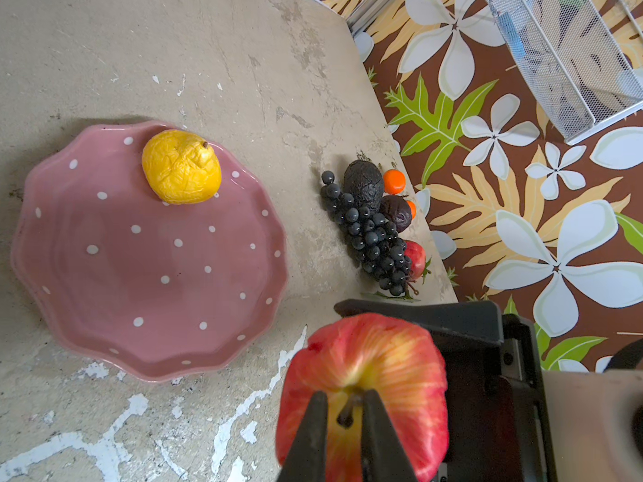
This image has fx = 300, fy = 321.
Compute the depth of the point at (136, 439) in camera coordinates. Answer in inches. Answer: 8.6 in
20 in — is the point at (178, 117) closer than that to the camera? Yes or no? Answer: yes
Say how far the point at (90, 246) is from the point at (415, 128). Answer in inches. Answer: 26.4 in
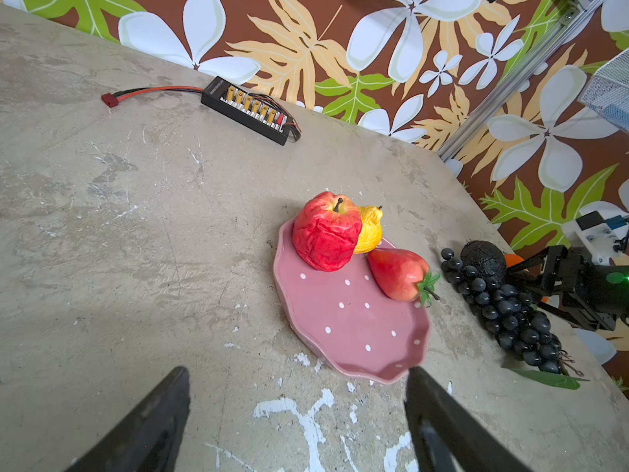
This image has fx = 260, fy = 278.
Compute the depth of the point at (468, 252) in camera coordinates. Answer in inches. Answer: 17.8 in
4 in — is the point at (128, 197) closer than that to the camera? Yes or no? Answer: no
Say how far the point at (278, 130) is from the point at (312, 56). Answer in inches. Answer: 8.3 in
